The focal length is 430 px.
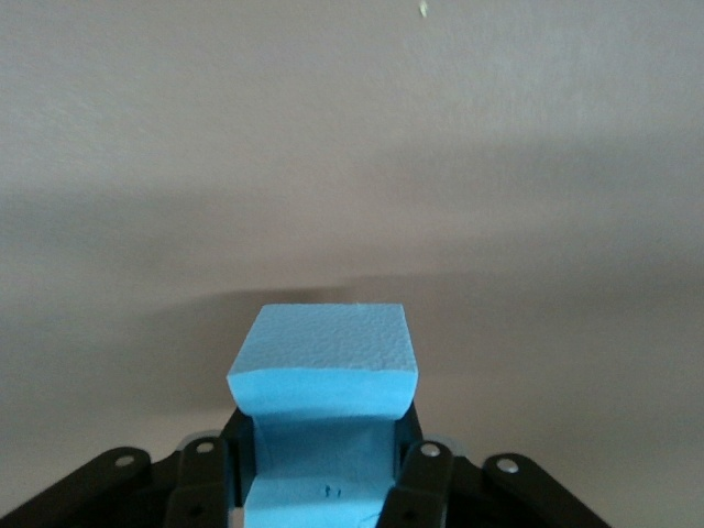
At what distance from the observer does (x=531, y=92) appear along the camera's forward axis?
211 mm

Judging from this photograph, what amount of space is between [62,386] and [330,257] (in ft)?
0.533

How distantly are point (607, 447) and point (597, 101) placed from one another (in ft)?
0.708

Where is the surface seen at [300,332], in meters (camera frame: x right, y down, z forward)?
(-0.019, 0.023, 0.152)

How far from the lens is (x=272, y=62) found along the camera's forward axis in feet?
0.642

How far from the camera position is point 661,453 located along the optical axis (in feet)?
0.931

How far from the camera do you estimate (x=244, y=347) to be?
142mm

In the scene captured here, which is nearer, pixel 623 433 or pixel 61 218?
pixel 61 218

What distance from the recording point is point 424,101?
0.678 feet

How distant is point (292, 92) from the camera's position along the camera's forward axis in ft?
0.656

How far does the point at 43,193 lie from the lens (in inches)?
7.95

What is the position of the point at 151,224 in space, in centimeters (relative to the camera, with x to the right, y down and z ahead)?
(-10.1, -2.2, 21.1)

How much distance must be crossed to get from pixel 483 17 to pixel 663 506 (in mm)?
340

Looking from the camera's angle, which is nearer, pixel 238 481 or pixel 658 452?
pixel 238 481

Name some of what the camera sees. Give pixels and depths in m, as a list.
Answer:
- blue block (326, 364): 0.133 m

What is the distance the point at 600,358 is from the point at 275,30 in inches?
10.05

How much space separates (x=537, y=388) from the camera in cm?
25.9

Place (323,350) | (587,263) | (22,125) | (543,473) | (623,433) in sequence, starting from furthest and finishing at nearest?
(623,433) → (587,263) → (22,125) → (323,350) → (543,473)
